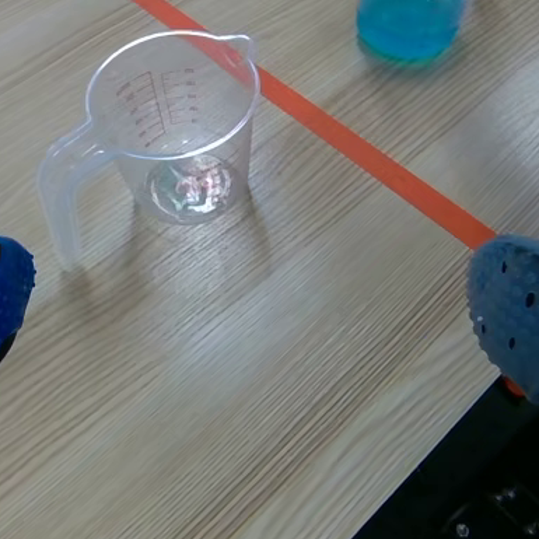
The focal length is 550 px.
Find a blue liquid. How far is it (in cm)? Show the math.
Position in the image: (409, 16)
Edges: (359, 5), (457, 30)
Apparent span = √((457 − 359)² + (30 − 5)²) = 101 px
Actual span ≈ 7.1 cm
Distance = focal length × actual span / apparent span = 550 × 7.1 / 101 = 38.7 cm
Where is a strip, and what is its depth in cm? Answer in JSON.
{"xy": [388, 171], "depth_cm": 36.0}
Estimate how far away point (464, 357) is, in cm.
29.5
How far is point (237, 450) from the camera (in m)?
0.280
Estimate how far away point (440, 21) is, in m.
0.378
